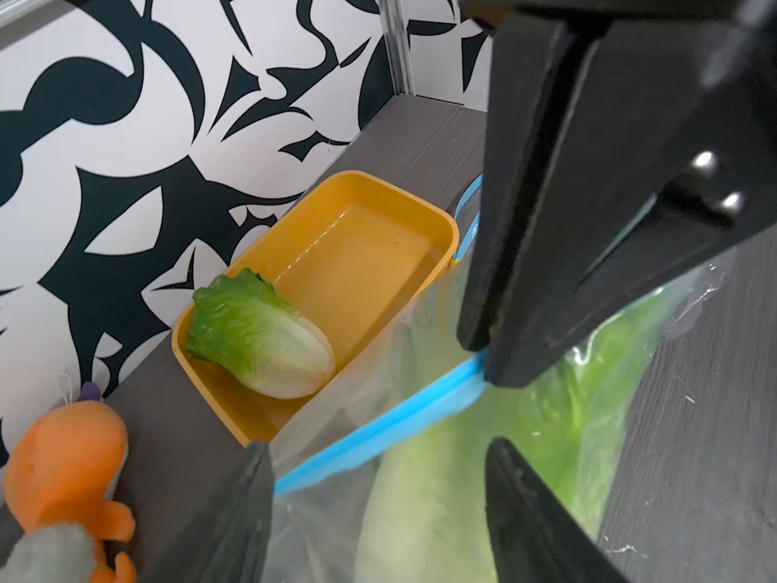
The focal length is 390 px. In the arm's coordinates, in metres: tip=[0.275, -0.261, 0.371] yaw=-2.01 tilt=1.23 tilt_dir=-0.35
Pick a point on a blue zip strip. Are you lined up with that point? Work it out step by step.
Blue zip strip: at (457, 389)
Spot straight below the gripper: (461, 582)
Offset right in the picture ≈ 0.022 m
Offset up in the picture ≈ 0.018 m
Picture right, in the arm's axes = (cos(yaw), sin(yaw)) = (cos(-2.01), sin(-2.01)) = (-0.425, -0.905)
Picture up, in the arm's axes = (-sin(yaw), cos(yaw)) = (0.905, -0.425)
Move = offset right × picture right + offset up × picture up = 0.022 × (-0.425, -0.905) + 0.018 × (0.905, -0.425) = (0.007, -0.028) m
Target = tip + move = (0.275, -0.261) + (0.007, -0.028) = (0.282, -0.289) m
Distance to move = √(0.007² + (-0.028)²) = 0.029 m
Lined up (within 0.02 m)? 0.029 ≥ 0.02, so no
